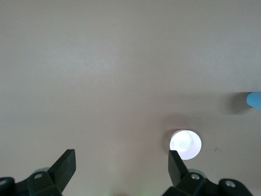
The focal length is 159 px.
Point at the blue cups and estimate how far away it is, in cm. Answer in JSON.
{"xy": [254, 101], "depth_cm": 55.7}
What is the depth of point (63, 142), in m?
0.67
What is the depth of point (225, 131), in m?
0.63
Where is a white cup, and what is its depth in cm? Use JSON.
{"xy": [185, 144], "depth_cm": 64.1}
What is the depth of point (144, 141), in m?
0.65
